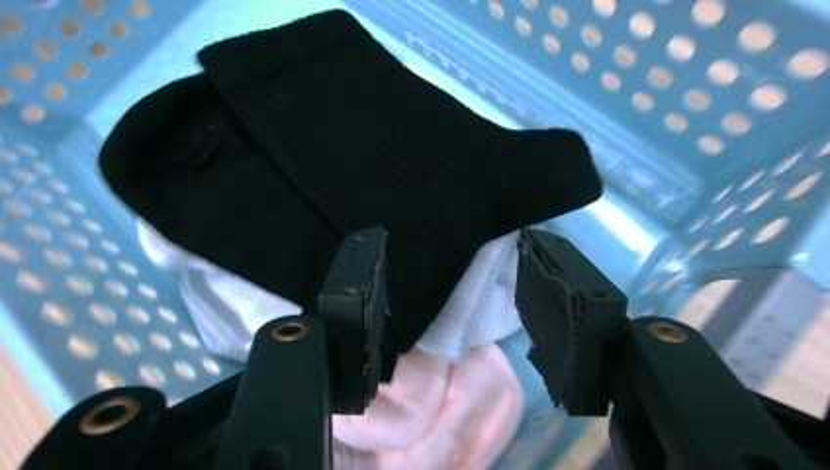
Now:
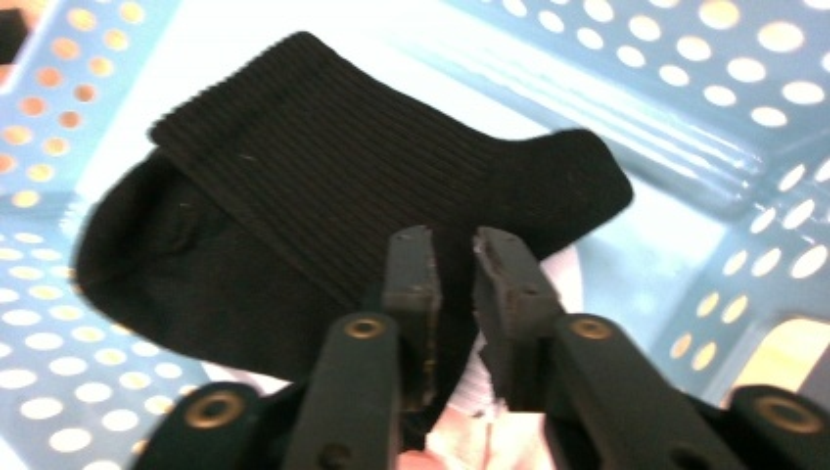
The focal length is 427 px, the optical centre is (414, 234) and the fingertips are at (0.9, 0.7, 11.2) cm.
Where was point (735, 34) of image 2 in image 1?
[692, 66]
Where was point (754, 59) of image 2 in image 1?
[704, 90]
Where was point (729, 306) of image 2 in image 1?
[664, 283]
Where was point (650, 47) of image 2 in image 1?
[627, 75]
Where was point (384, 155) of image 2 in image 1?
[400, 119]
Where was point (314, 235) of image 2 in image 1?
[329, 173]
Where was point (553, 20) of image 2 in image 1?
[552, 42]
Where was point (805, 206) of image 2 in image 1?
[731, 208]
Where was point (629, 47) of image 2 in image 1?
[610, 73]
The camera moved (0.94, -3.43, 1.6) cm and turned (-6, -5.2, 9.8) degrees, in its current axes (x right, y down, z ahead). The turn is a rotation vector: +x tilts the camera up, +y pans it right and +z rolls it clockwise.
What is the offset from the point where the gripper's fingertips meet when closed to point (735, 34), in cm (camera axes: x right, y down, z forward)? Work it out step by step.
Match in image 1: (692, 66)
Lens distortion: small
With the camera's turn undone = (692, 66) rotated by (6, 5.2, -9.8) degrees = (727, -57)
Shift in y = -57 − 34 = -91 px
Pixels from centre = -57 − 234 = -291 px
Depth = (focal length × move down − pixels from centre × move ahead) / shift = (427 × (-3.43) − (-291) × 1.6) / (-91) = (-1464.61 − (-465.6)) / (-91) = -999.01 / (-91) = 11.0 cm
Right of the camera = (x − centre x) × depth / focal length = (735 − 414) × 11.0 / 427 = 8.3 cm
Down from the camera = (y − centre y) × depth / focal length = (34 − 234) × 11.0 / 427 = -5.2 cm
Offset = (right, down, depth) − fingertips = (8.3, -5.2, 11.0) − (0.9, 0.7, 11.2) = (7.4, -5.9, -0.2) cm
Between the fingers? no
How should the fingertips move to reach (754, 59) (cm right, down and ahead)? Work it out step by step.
Match in image 1: (704, 90)
Lens distortion: small
With the camera's turn undone = (704, 90) rotated by (6, 5.2, -9.8) degrees = (744, -32)
Shift in y = -32 − 59 = -91 px
Pixels from centre = -32 − 234 = -266 px
Depth = (focal length × move down − pixels from centre × move ahead) / shift = (427 × (-3.43) − (-266) × 1.6) / (-91) = (-1464.61 − (-425.6)) / (-91) = -1039.01 / (-91) = 11.4 cm
Right of the camera = (x − centre x) × depth / focal length = (754 − 414) × 11.4 / 427 = 9.1 cm
Down from the camera = (y − centre y) × depth / focal length = (59 − 234) × 11.4 / 427 = -4.7 cm
Offset = (right, down, depth) − fingertips = (9.1, -4.7, 11.4) − (0.9, 0.7, 11.2) = (8.2, -5.4, 0.2) cm
Between the fingers? no
